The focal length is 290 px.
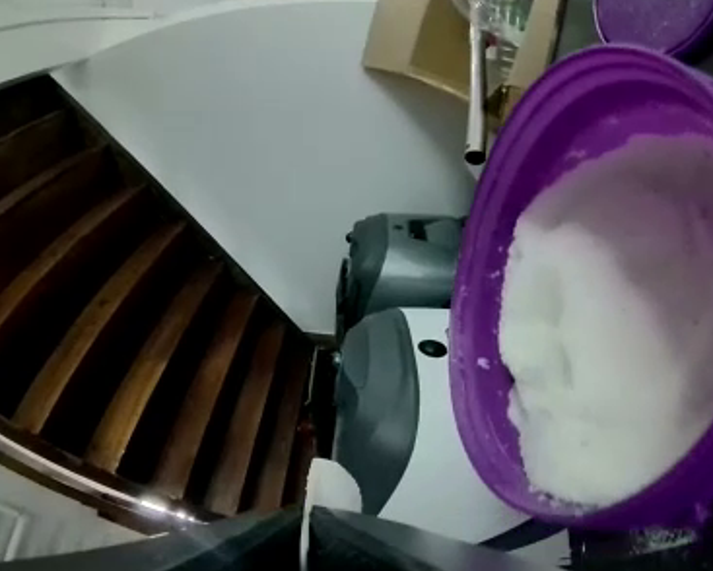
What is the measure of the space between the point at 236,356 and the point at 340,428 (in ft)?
3.357

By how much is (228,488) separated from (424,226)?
4.429 feet

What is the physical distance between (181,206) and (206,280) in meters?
0.412

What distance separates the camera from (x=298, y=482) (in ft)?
4.566

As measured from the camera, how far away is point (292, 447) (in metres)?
1.379

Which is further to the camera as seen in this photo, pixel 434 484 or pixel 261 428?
pixel 261 428

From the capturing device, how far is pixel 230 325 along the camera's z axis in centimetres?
141.6

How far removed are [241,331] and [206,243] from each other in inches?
19.98

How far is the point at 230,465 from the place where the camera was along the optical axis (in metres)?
1.050

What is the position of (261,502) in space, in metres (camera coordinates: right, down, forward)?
(-0.444, 1.027, 1.102)

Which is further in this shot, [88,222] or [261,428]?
[261,428]

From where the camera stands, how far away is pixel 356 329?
60.2cm

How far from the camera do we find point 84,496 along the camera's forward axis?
68.6cm

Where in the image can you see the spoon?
(325,490)

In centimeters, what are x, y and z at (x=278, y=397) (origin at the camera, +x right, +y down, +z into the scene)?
(-43.7, 62.3, 153.1)

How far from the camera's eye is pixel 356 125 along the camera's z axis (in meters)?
1.230

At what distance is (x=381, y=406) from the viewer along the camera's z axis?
41.8cm

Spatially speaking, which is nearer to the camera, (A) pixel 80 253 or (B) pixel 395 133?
(A) pixel 80 253
